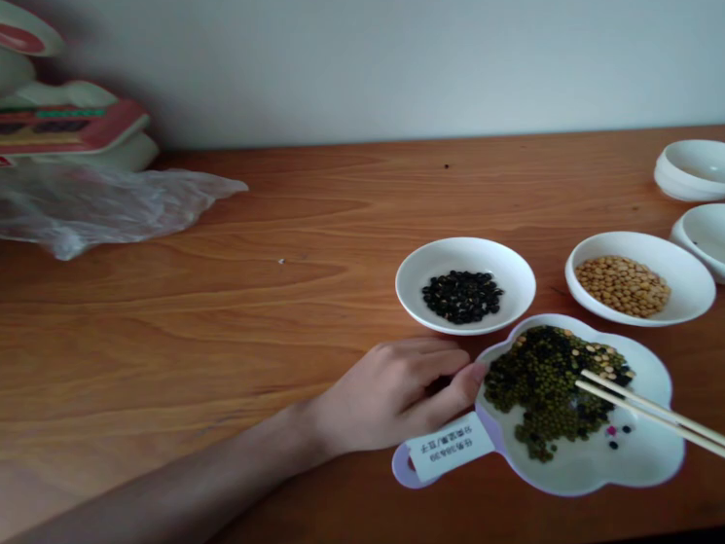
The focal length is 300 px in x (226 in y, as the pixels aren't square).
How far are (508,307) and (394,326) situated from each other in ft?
0.356

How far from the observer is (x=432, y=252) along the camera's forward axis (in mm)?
272

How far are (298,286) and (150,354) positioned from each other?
14.2cm

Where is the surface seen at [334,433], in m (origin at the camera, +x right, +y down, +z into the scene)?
(-0.015, 0.137, 0.213)

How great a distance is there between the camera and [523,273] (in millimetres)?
235

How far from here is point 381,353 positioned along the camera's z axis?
0.228m

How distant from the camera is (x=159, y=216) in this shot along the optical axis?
42.7 centimetres

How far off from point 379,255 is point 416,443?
22.5 centimetres

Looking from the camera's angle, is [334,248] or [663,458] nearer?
[663,458]

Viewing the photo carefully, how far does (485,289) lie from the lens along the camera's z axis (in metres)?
0.278

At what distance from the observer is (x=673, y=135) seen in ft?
1.191

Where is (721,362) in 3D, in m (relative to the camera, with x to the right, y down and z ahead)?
(0.301, 0.106, 0.189)

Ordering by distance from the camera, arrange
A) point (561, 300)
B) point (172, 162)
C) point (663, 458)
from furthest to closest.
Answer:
point (172, 162) > point (561, 300) > point (663, 458)

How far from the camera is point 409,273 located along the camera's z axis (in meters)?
0.271

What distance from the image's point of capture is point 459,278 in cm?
28.8

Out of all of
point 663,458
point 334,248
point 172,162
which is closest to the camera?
point 663,458

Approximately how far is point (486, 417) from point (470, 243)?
17.7 centimetres

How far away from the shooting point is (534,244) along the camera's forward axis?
0.302 meters

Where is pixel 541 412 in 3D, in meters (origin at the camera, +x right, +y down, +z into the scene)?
(0.134, 0.143, 0.209)

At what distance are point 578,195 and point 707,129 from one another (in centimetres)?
35.8

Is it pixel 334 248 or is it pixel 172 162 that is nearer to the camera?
pixel 334 248

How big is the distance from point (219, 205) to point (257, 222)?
7.1cm
